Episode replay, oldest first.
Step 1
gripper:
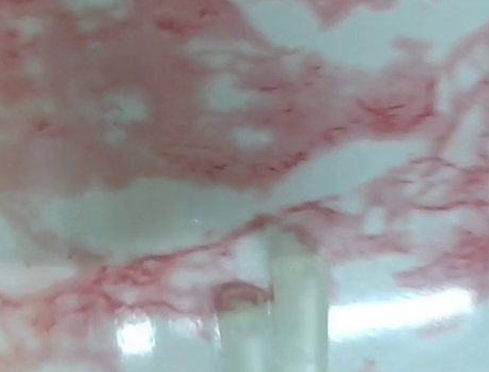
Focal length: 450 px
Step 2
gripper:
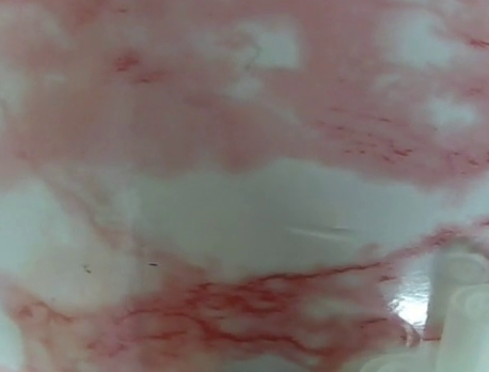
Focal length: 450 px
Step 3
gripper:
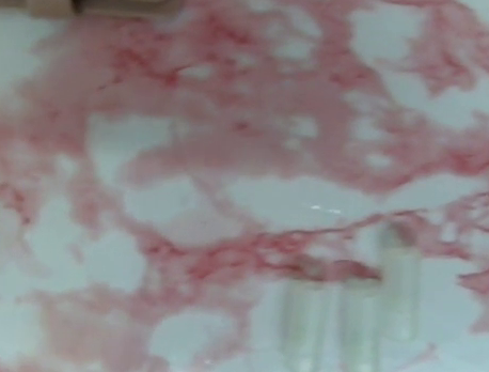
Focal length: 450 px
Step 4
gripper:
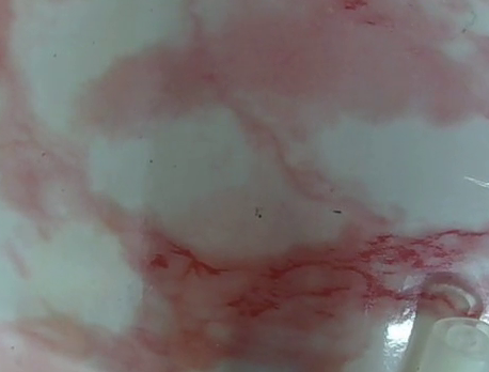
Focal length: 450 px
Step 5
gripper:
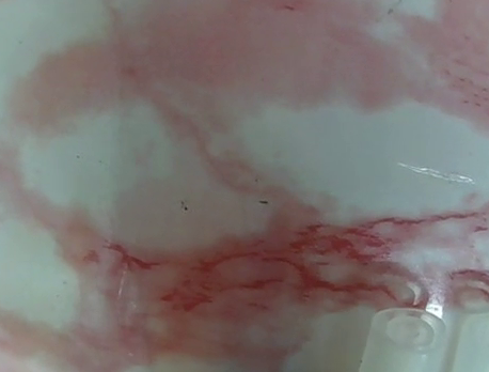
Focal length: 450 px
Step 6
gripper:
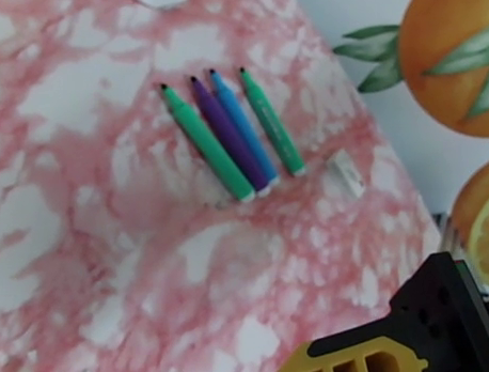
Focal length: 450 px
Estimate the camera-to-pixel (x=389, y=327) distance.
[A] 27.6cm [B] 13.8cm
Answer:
B
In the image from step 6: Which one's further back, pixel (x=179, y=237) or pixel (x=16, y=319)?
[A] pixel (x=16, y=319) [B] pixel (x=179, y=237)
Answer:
B
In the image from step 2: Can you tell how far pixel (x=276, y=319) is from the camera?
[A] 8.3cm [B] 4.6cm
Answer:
A
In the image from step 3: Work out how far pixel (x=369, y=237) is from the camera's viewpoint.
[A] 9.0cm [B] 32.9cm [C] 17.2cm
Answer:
C
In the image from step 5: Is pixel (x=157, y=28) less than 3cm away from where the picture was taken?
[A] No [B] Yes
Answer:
A
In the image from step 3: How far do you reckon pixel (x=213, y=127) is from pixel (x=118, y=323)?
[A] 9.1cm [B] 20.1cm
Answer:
A
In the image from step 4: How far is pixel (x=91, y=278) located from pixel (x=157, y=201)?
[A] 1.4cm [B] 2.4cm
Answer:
B
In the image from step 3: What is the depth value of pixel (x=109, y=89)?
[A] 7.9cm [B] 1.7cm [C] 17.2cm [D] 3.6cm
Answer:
C
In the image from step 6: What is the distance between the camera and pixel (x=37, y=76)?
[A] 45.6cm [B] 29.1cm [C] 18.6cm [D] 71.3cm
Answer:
B
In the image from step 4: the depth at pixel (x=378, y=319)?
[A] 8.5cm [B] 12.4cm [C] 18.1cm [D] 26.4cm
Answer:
A
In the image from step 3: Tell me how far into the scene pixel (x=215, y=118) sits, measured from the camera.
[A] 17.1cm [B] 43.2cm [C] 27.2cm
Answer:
A
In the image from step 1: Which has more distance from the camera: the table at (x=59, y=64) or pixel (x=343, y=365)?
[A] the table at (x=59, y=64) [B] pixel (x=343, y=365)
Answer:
B
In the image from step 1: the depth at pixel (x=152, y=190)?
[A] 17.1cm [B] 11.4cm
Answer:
B
